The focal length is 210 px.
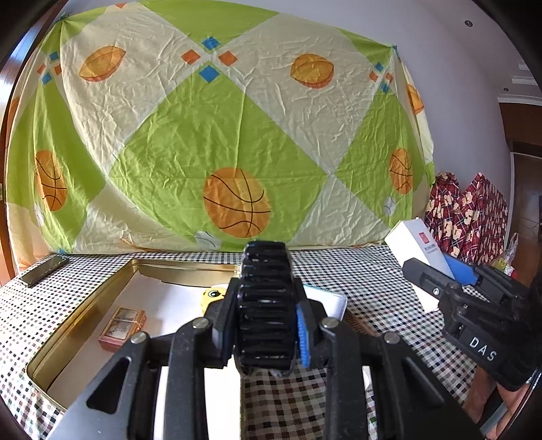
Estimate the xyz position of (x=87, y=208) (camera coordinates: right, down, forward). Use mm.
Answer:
(-430, -56, 361)

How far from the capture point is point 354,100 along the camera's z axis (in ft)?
1.550

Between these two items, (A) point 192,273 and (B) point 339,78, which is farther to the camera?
(B) point 339,78

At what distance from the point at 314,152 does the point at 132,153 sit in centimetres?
42.4

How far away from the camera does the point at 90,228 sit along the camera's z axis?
0.375 metres

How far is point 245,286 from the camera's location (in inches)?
3.72

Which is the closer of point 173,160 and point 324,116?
point 173,160

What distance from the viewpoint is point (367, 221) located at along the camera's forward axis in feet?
1.873

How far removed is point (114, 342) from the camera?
0.510ft

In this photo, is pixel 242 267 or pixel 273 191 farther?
pixel 273 191

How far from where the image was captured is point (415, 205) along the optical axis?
0.655 m

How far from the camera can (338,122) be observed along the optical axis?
0.475 meters

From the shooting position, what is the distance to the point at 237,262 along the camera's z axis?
0.457 m

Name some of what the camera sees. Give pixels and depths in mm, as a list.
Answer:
- black ribbed hair clip [266,305]: 88 mm
- gold tin tray [112,288]: 237 mm
- big wrinkled sheet [220,129]: 402 mm
- small pink box [123,328]: 179 mm
- table [373,298]: 325 mm
- yellow toy [213,293]: 262 mm

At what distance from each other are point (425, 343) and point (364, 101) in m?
0.624

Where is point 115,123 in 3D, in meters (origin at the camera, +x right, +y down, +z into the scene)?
(-0.331, -0.239, 0.322)

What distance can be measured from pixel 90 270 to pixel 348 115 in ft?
2.466

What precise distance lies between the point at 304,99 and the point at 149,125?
14.60 inches
